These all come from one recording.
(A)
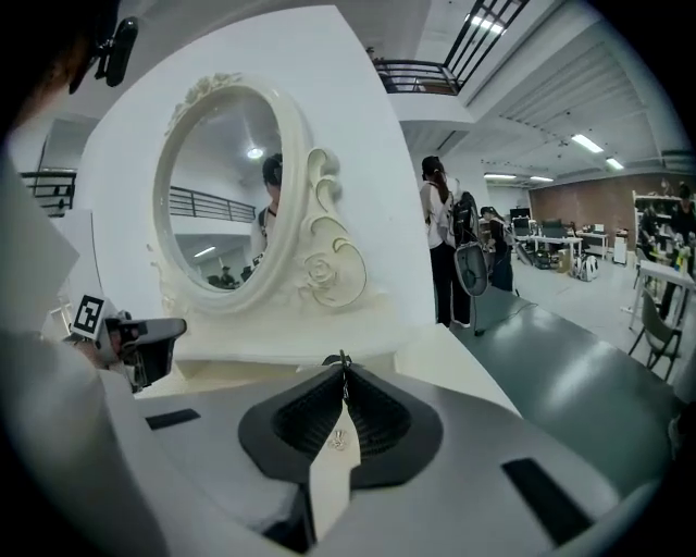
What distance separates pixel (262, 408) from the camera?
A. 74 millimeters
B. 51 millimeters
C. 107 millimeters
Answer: B.
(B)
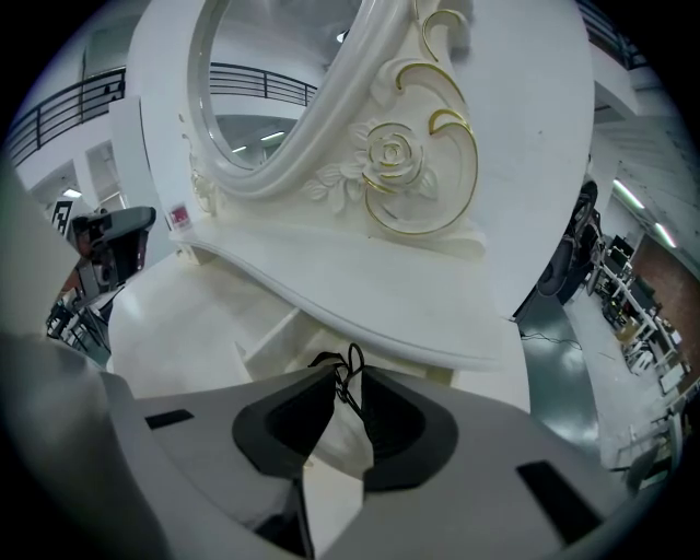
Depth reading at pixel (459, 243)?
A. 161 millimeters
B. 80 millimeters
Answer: A.
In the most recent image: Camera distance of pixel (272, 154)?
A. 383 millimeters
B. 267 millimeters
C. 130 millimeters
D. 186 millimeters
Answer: D.
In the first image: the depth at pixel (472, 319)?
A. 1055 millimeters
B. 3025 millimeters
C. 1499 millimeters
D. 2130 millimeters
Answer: C.
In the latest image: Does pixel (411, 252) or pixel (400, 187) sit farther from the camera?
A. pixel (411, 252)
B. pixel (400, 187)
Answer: A.
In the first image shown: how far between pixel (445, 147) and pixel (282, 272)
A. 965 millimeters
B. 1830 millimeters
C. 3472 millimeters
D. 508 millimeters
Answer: C.
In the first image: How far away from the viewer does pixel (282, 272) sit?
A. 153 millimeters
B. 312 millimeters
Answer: B.
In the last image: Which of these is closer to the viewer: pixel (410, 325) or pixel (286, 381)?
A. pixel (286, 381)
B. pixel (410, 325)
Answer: A.
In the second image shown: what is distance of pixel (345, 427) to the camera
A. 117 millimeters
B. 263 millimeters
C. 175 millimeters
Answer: A.
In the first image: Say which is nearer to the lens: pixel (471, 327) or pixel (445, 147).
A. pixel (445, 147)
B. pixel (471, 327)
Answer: B.
